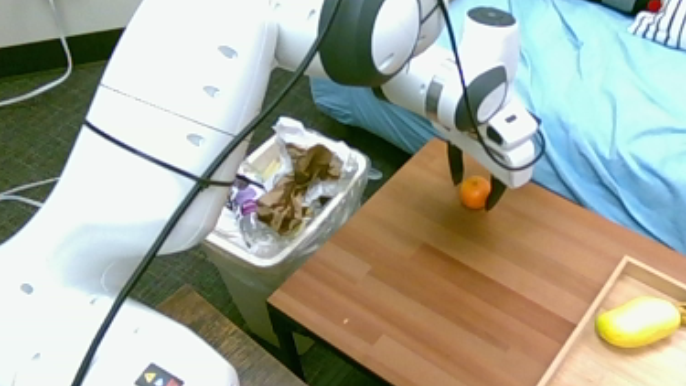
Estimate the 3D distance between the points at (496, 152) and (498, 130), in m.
0.063
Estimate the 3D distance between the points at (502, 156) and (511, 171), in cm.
2.8
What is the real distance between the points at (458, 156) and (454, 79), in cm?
28.6
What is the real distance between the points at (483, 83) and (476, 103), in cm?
2.8
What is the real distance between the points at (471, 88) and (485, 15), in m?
0.116
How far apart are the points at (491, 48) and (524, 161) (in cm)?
19.8
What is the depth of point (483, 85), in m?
0.953
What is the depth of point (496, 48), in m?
0.978
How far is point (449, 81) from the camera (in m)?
0.958
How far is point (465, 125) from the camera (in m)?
0.969
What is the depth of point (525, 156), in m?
1.090
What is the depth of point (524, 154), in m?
1.086
